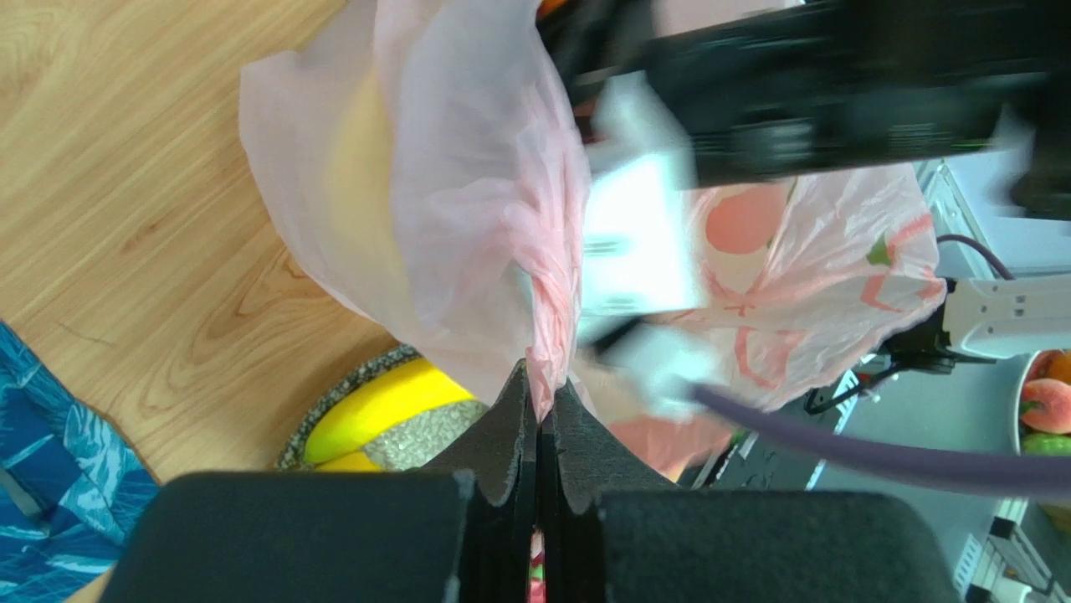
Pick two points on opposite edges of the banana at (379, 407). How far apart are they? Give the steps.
Actual span ≈ 3.1 cm
Edge pixels: (368, 383), (388, 428)
Span in the image = √((388 - 368)² + (428 - 383)²) = 49 px
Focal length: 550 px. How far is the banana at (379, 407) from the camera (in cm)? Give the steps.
Depth = focal length · actual span / span in the image = 550 · 3.1 / 49 = 34.8 cm
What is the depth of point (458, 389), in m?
0.372
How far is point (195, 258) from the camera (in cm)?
32.8
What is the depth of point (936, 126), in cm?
15.9
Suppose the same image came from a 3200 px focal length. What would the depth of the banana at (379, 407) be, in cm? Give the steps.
Depth = focal length · actual span / span in the image = 3200 · 3.1 / 49 = 202.4 cm
